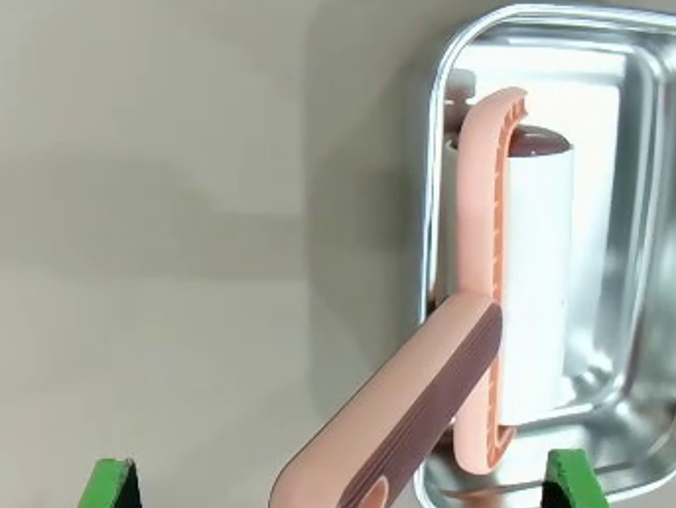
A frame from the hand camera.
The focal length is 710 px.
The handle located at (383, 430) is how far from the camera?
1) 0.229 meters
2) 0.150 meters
2) 0.150 meters

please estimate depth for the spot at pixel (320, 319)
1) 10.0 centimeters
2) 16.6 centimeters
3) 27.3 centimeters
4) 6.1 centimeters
3) 27.3 centimeters

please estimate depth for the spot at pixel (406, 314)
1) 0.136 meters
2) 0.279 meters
2) 0.279 meters

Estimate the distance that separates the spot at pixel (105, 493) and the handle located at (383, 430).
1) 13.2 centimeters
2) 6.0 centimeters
2) 6.0 centimeters

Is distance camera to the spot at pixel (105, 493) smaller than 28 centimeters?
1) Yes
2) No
1) Yes

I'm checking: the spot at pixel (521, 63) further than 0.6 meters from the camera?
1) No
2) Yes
1) No

